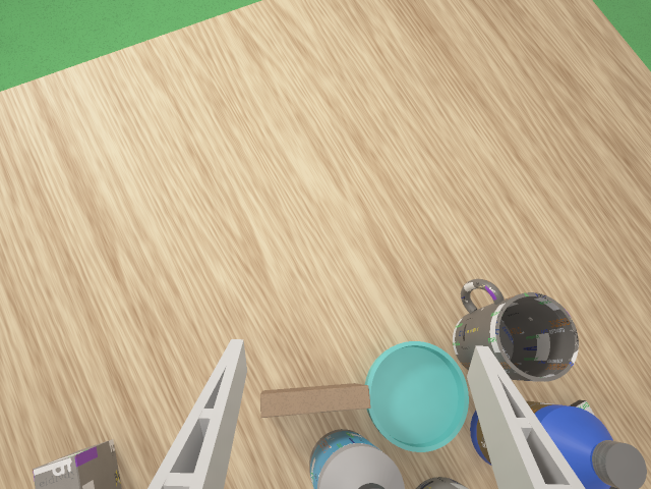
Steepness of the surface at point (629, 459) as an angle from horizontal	0°
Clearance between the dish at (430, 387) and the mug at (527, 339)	1 cm
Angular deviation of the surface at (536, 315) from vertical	1°
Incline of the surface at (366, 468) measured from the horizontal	55°
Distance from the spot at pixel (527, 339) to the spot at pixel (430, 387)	11 cm
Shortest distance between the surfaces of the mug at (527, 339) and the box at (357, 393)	11 cm
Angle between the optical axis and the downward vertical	17°
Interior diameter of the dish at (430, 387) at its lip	10 cm
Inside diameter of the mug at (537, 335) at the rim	7 cm
